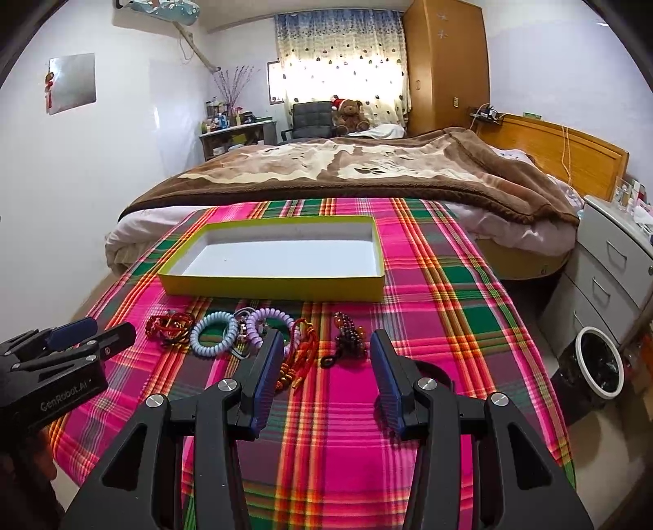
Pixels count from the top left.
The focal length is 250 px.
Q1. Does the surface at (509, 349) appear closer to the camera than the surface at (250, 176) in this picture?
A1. yes

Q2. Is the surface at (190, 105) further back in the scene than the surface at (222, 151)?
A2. no

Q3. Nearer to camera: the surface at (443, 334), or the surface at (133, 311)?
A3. the surface at (443, 334)

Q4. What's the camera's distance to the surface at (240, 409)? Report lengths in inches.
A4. roughly 2.7 in

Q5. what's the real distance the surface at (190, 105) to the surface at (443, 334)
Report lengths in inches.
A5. roughly 108.3 in

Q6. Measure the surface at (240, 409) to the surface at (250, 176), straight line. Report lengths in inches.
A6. roughly 39.2 in

